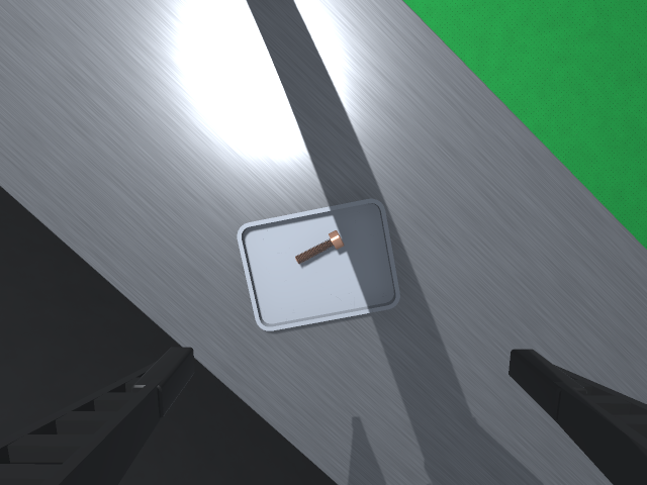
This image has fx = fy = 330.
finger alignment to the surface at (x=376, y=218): Right: 2 in; up: 1 in
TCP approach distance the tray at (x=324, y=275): 12 in
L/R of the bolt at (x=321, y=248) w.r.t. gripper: Left
